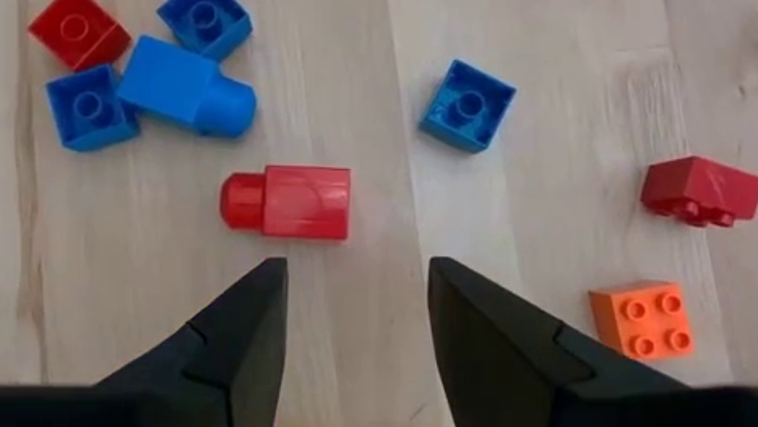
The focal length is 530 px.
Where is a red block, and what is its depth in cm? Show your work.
Location: (289, 200)
Endpoints: (221, 197), (347, 204)
Span in the image = √((347 - 221)² + (204 - 197)²) = 126 px
Real span ≈ 5.6 cm
Distance from the camera = focal length × real span / span in the image = 530 × 5.6 / 126 = 23.6 cm
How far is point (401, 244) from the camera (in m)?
0.257
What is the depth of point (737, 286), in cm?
25.2
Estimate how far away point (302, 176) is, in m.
0.231
